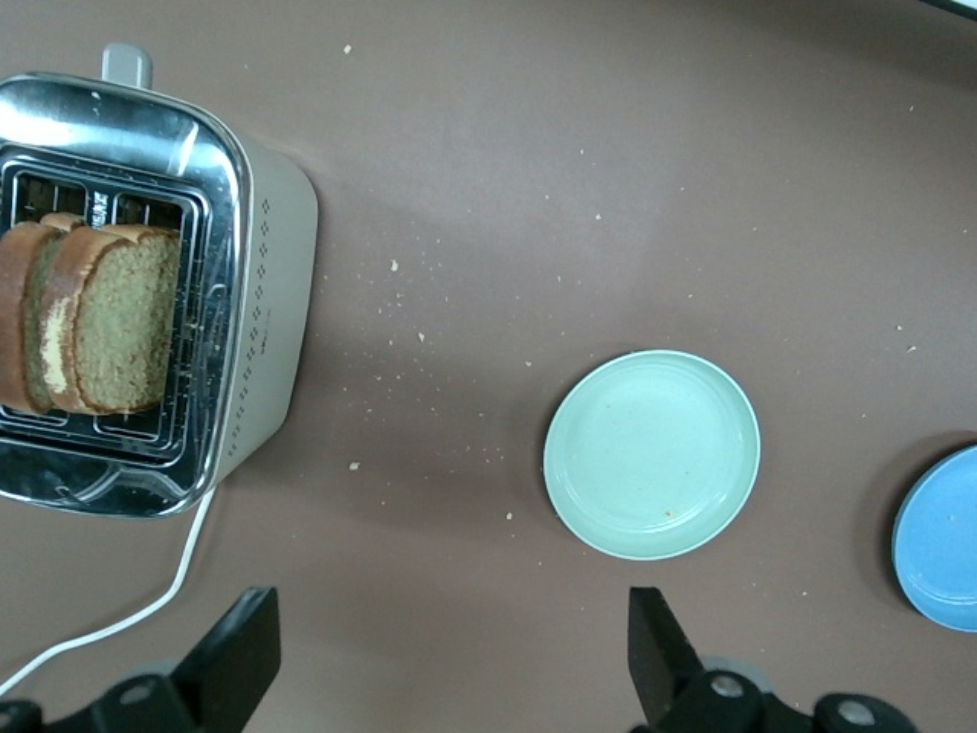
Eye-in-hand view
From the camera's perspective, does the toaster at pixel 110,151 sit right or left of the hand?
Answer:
left
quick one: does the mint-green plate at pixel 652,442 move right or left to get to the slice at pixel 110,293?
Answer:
left
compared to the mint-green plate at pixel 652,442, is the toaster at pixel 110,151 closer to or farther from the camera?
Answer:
closer
